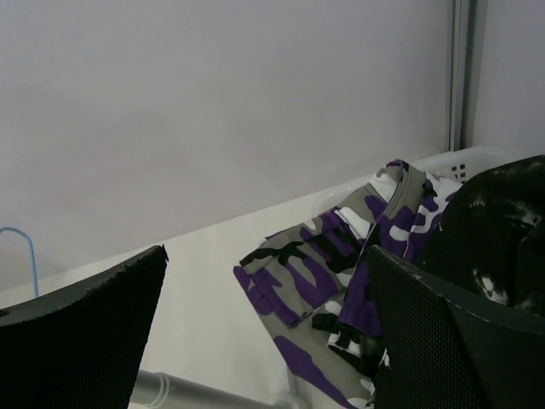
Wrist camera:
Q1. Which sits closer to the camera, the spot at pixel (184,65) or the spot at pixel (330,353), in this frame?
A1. The nearer one is the spot at pixel (330,353).

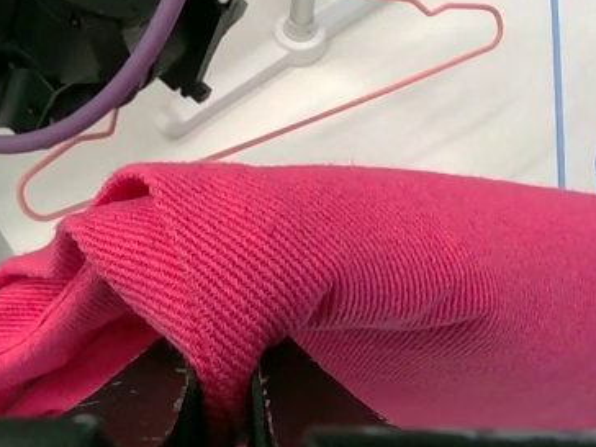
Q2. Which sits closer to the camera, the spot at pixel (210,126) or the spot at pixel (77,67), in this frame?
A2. The nearer one is the spot at pixel (77,67).

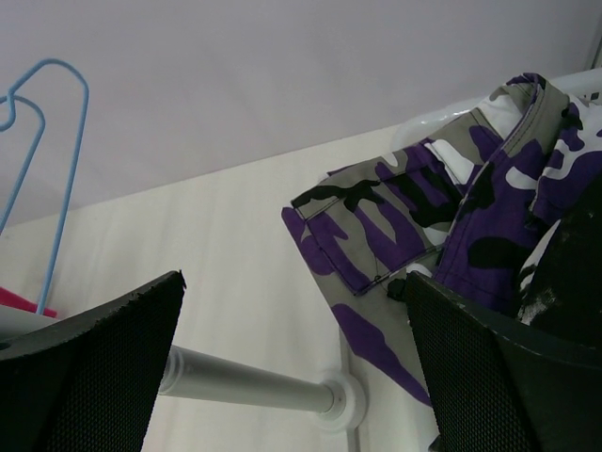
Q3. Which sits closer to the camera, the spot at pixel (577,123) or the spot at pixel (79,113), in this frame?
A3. The nearer one is the spot at pixel (577,123).

